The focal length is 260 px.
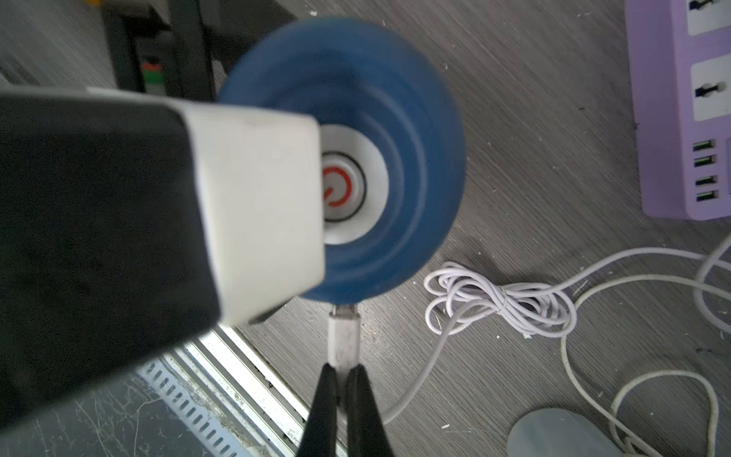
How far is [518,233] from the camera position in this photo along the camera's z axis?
21.5cm

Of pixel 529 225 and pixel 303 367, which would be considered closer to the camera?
pixel 529 225

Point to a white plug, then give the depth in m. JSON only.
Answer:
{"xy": [342, 336], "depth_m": 0.081}

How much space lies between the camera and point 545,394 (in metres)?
0.229

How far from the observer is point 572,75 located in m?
0.194

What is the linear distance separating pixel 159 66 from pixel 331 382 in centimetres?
11.5

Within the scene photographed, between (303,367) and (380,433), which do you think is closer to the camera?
(380,433)

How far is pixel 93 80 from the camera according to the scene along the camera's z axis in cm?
26.0

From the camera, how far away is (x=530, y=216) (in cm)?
21.2

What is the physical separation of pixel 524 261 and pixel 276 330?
0.241 meters

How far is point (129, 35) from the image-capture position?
0.271 ft

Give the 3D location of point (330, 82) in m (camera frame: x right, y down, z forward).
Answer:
(-0.006, -0.035, 0.066)

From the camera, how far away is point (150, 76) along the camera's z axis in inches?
3.48

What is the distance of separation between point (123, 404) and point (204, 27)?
0.408 meters

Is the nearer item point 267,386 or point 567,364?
point 567,364

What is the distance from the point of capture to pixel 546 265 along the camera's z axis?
215 mm

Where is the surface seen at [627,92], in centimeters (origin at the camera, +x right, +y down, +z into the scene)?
(20.5, -9.6, 19.0)

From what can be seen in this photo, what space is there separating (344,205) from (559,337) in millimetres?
254
